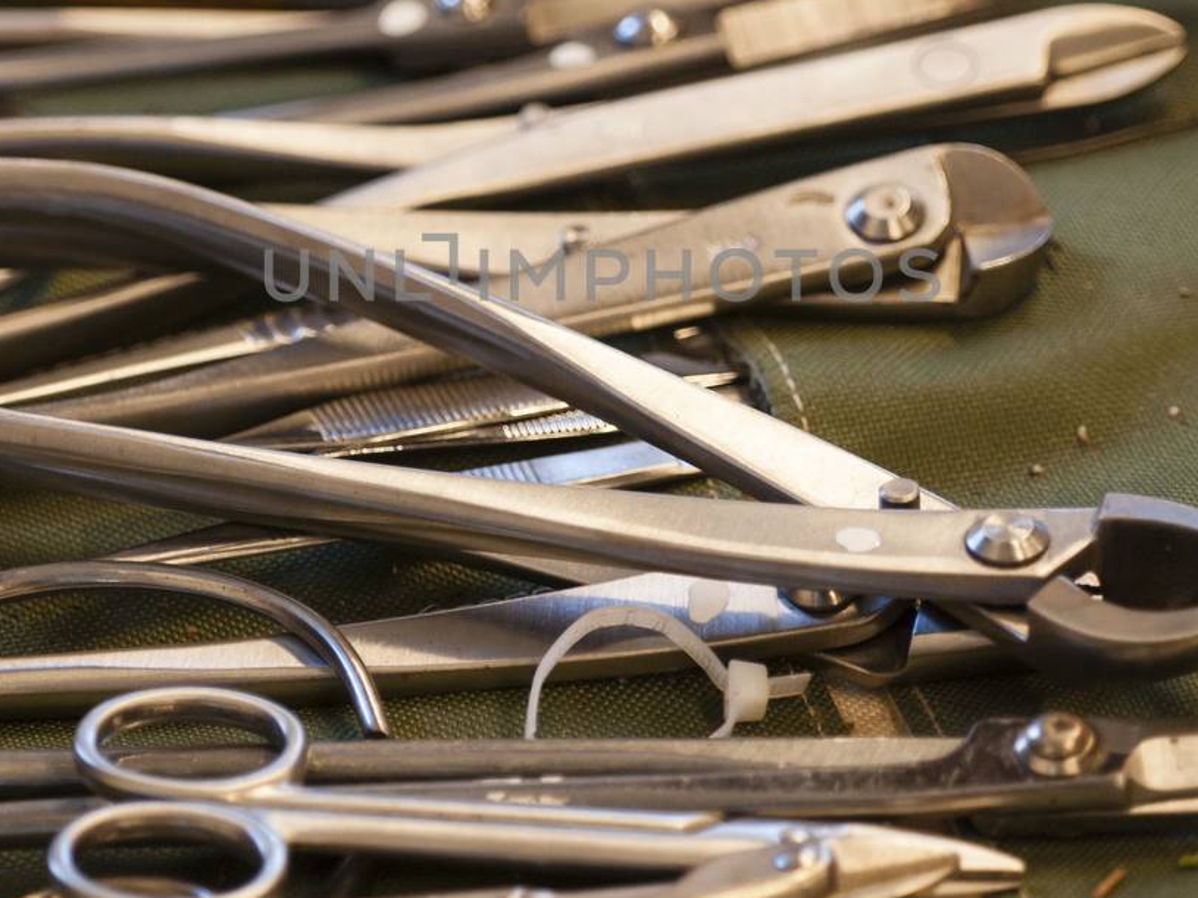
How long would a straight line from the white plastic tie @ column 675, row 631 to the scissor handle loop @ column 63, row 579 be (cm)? 7.4 centimetres
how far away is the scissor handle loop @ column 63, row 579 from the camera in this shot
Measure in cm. 41.4 centimetres
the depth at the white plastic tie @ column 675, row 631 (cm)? 41.1 centimetres
